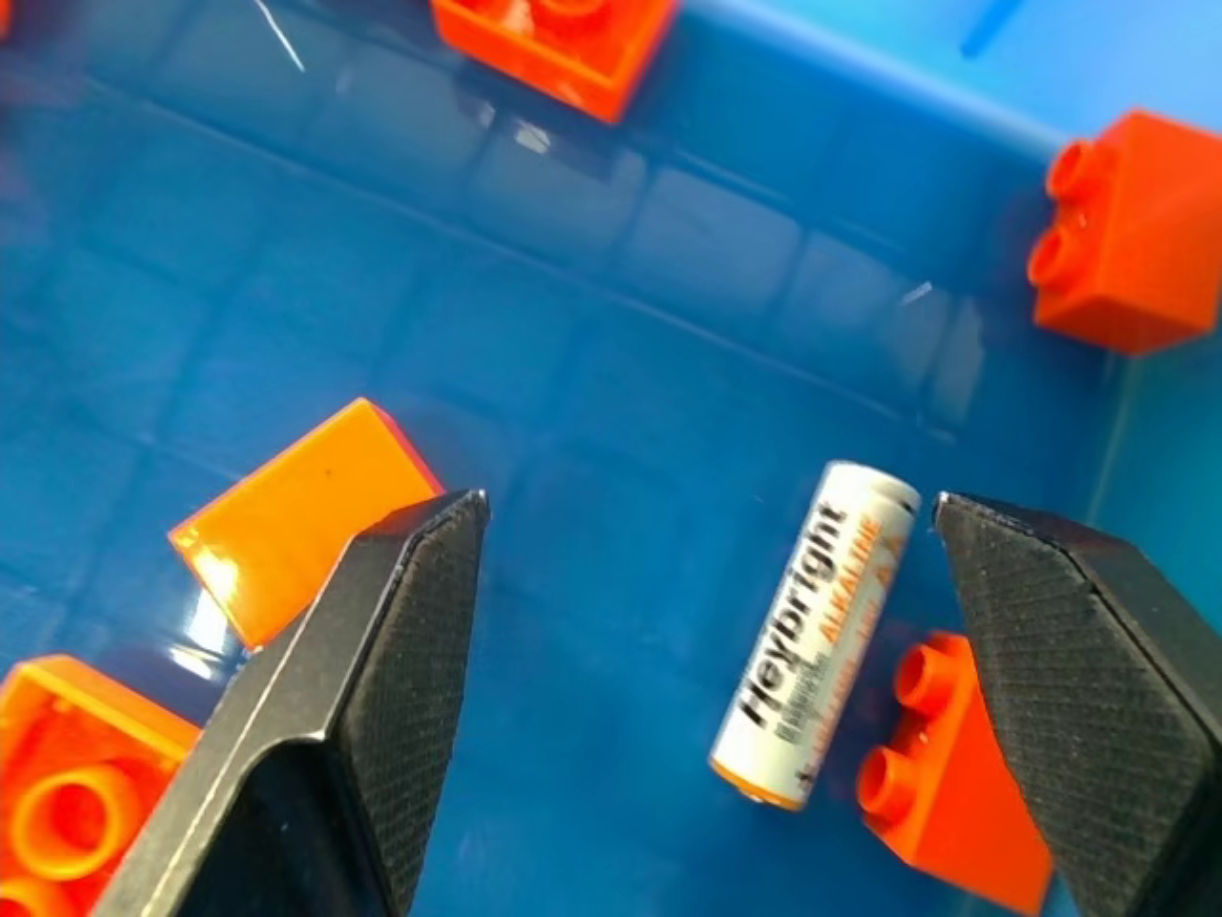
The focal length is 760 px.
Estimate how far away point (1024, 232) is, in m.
0.140
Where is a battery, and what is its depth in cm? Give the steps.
Position in the image: (816, 631)
Opposite edges: (751, 797), (878, 471)
Size in the image = sqrt((878 - 751)**2 + (797 - 471)**2) = 350 px
Actual size ~ 5.5 cm
Distance = focal length * actual size / size in the image = 760 * 5.5 / 350 = 11.9 cm
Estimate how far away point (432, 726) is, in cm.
7.9
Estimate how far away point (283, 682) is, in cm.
6.3
